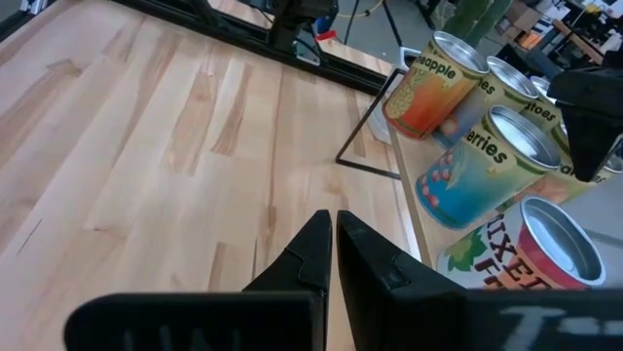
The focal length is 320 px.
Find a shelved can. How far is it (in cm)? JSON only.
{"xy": [504, 154], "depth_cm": 23.8}
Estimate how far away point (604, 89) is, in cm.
21.4
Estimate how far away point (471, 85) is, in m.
0.32
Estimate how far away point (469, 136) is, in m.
0.26
